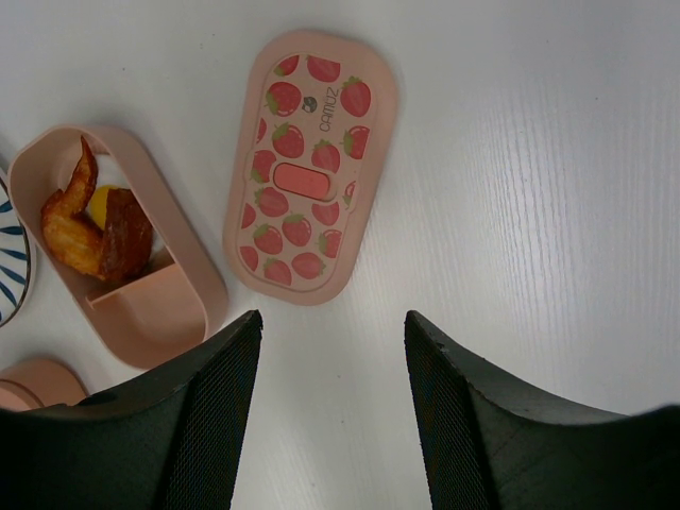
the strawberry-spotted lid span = 18.7 cm
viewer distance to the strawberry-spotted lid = 27.7 cm
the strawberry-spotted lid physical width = 10.2 cm
